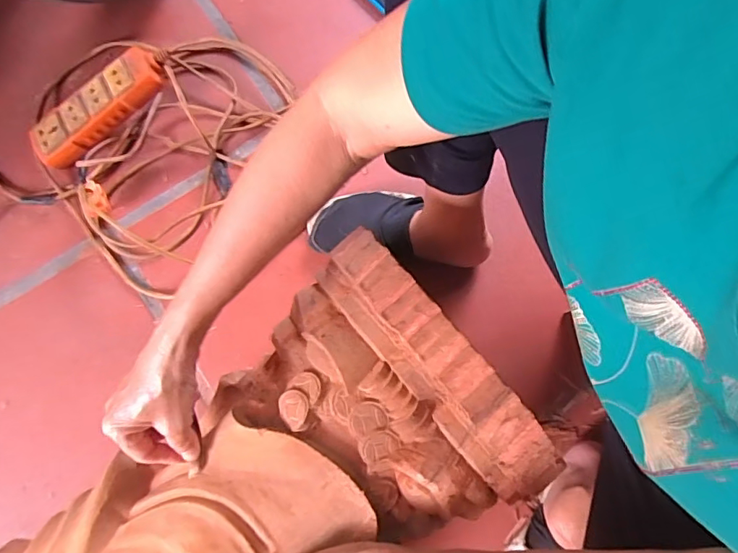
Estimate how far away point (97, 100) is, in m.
0.635
